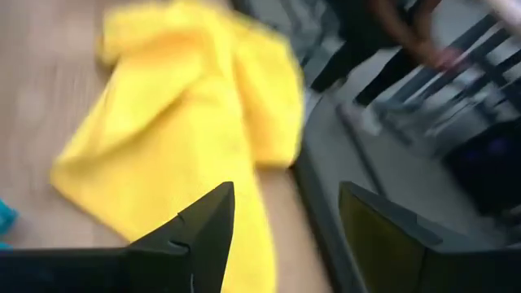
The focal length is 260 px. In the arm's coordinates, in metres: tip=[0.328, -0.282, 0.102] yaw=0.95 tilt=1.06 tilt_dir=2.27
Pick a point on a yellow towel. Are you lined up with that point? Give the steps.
Yellow towel: at (194, 118)
Going straight down, the gripper lands at: (225, 249)
Error right in the picture ≈ -0.039 m
Error up in the picture ≈ 0.077 m
Picture right, in the arm's axes = (cos(yaw), sin(yaw)) = (cos(0.95), sin(0.95)) = (0.582, 0.813)
Picture up, in the arm's axes = (-sin(yaw), cos(yaw)) = (-0.813, 0.582)
Move = error right * picture right + error up * picture up = -0.039 * (0.582, 0.813) + 0.077 * (-0.813, 0.582) = (-0.085, 0.013) m
Target = tip + move = (0.328, -0.282) + (-0.085, 0.013) = (0.243, -0.269) m
Distance to move = sqrt((-0.085)^2 + 0.013^2) = 0.086 m
Lined up (within 0.02 m)? 0.086 >= 0.02, so no
